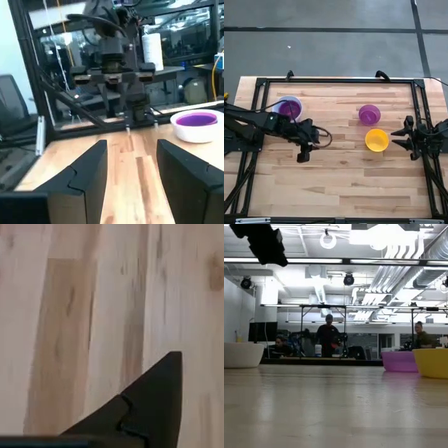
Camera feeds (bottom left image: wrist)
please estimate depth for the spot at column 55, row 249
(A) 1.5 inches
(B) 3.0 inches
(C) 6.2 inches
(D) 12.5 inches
D
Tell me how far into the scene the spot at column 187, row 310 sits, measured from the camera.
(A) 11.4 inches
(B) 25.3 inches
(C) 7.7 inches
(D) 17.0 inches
A
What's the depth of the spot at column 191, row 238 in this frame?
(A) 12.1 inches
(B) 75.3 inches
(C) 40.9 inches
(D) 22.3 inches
A
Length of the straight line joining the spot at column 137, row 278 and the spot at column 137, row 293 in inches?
0.6 inches
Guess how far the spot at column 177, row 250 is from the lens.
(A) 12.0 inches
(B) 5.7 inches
A
